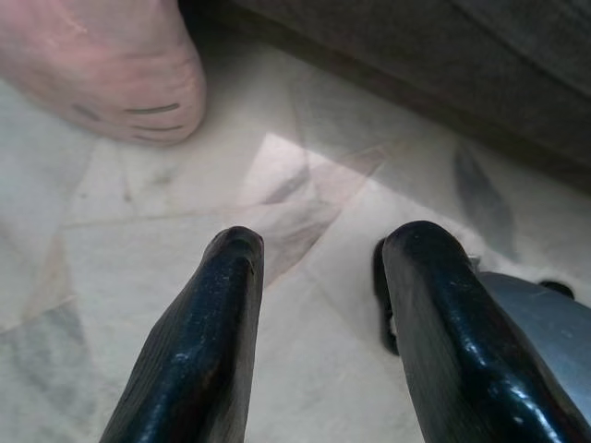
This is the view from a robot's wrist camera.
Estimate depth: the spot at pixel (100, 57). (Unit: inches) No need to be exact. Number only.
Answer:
16
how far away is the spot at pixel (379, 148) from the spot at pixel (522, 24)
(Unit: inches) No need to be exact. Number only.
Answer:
13
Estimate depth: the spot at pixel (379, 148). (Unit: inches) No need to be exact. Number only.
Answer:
24
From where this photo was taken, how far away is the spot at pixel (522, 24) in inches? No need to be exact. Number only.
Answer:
11
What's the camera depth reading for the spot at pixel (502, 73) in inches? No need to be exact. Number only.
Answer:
13
